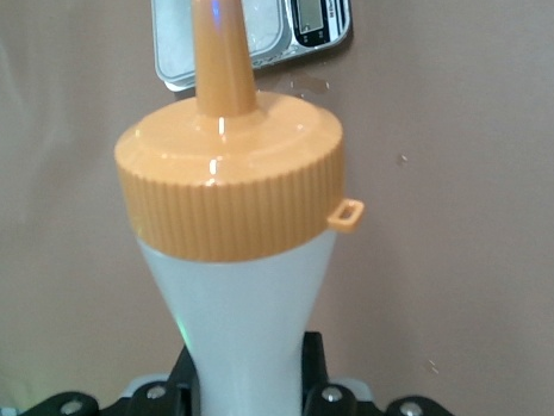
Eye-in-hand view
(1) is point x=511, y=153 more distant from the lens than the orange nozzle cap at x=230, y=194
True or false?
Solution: true
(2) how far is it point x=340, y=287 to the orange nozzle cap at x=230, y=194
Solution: 0.326 m
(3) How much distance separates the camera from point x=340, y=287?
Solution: 0.401 m
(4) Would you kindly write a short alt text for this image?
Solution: A robot gripper holding a squeeze bottle near a digital scale.
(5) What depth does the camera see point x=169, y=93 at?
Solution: 0.499 m
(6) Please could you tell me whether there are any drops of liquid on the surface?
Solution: Yes, there are a few.
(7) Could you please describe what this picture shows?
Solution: A black gripper holds a whitish squeeze bottle with an orange nozzle cap above a brownish surface, with a small digital scale and some drops of liquid behind it.
